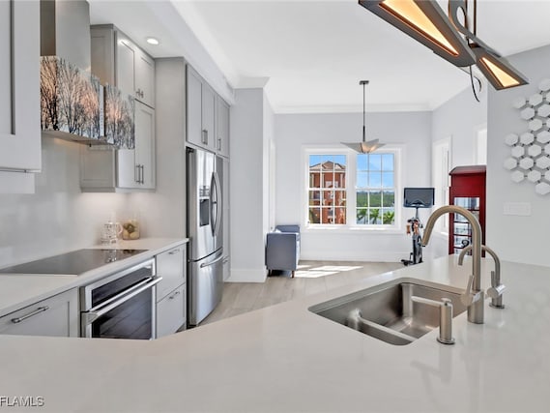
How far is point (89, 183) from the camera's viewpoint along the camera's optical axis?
8.02ft

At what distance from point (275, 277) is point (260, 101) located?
2.54m

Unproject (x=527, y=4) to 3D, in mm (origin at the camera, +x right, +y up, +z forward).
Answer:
(2036, 1629, 2526)

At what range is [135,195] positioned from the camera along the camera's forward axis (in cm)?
303

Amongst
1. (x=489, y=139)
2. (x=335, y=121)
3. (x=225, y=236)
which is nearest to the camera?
(x=489, y=139)

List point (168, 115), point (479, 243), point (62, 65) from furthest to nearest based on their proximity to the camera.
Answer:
point (168, 115), point (62, 65), point (479, 243)

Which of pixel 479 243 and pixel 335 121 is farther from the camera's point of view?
pixel 335 121

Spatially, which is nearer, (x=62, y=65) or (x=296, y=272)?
(x=62, y=65)

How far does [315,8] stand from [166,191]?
2.06m

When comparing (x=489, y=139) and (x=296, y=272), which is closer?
(x=489, y=139)

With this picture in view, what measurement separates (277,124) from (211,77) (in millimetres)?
2660

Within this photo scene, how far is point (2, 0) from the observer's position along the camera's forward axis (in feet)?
3.15

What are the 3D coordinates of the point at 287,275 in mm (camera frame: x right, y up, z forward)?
(197, -1043, 4895)

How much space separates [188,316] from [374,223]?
4.07m

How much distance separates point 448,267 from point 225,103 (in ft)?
11.3

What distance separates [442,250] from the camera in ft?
16.8

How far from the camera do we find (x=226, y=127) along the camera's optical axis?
14.4ft

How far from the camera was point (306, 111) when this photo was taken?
589 centimetres

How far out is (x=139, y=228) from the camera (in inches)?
119

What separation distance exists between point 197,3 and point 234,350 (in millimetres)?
2802

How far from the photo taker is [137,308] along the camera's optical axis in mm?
2107

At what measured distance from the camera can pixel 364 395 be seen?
63 centimetres

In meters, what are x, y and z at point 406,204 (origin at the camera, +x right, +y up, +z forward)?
(2.19, 0.03, 5.29)
